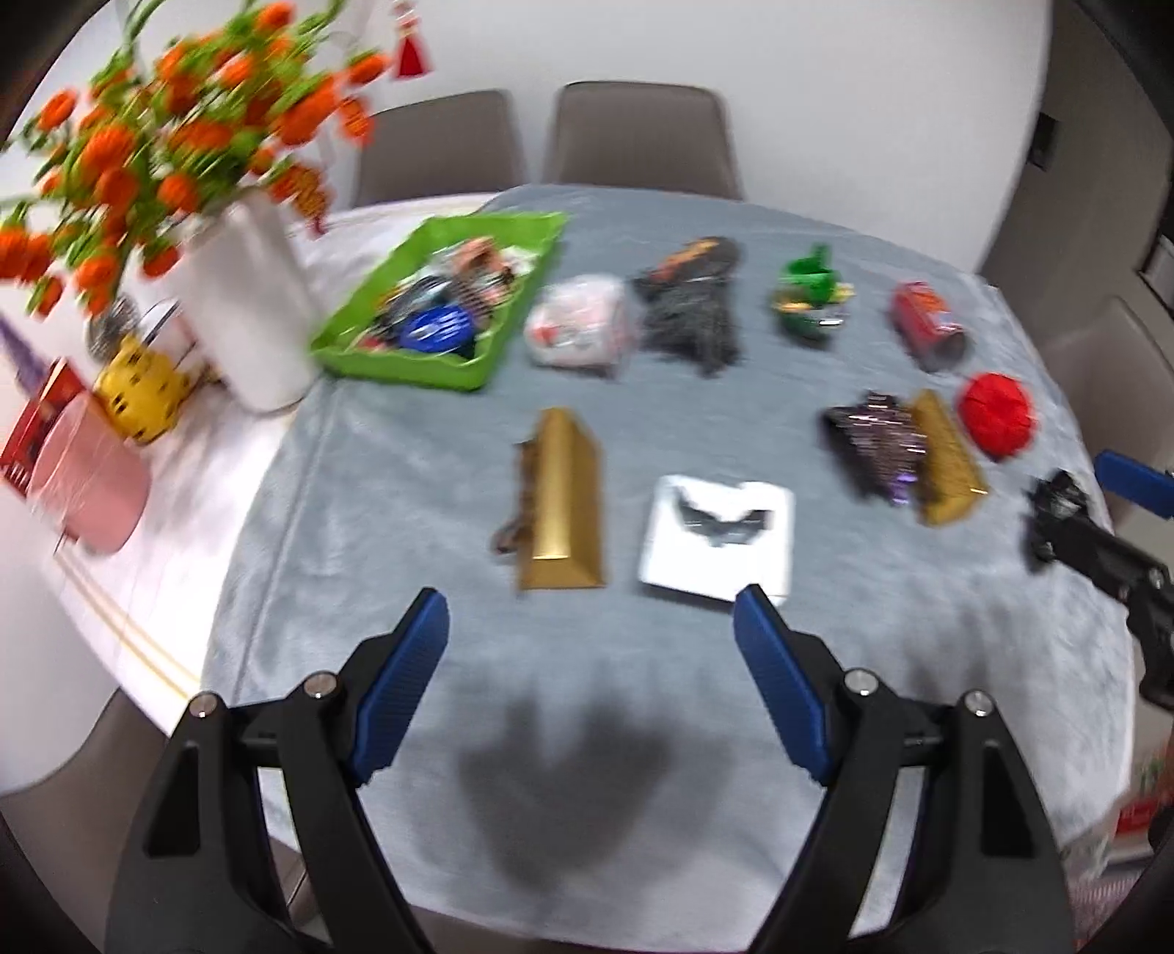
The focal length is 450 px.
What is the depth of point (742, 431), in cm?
31.0
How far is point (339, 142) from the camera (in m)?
0.71
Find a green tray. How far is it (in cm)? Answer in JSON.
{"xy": [439, 293], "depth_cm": 36.8}
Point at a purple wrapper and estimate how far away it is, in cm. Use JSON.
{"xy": [877, 439], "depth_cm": 26.2}
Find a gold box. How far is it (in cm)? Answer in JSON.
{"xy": [569, 503], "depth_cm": 23.6}
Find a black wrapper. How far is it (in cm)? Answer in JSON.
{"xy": [690, 304], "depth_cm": 31.9}
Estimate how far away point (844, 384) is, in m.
0.34
